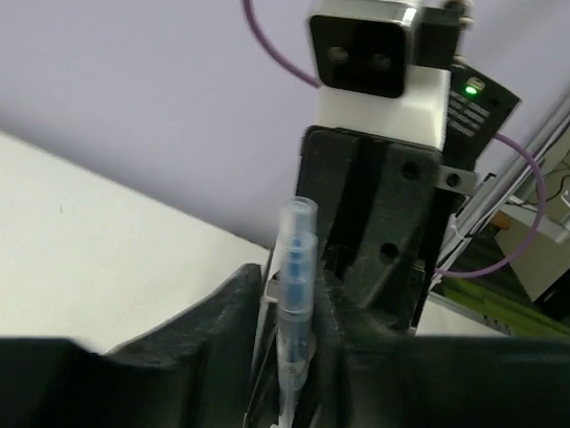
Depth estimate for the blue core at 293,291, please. 11.7cm
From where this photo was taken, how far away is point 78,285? 54.7cm
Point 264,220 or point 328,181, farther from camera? point 264,220
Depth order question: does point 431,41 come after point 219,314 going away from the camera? yes
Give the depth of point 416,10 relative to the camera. 15.4cm
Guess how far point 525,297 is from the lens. 302.2cm
